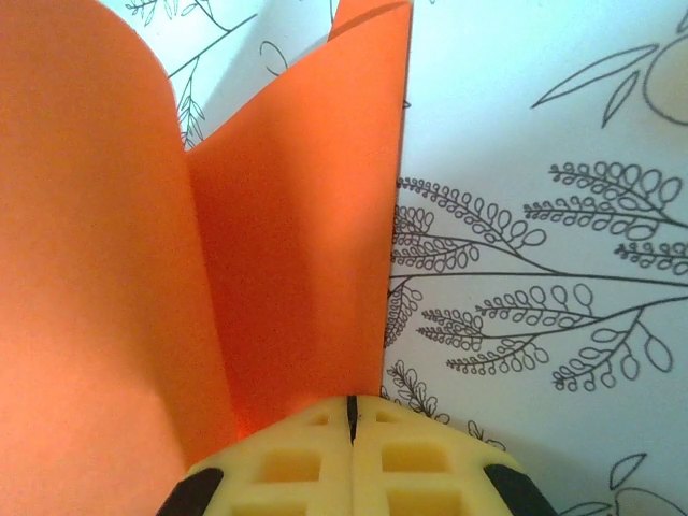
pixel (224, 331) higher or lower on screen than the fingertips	higher
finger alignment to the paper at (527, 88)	right by 0.025 meters, up by 0.068 meters
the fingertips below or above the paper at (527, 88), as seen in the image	below
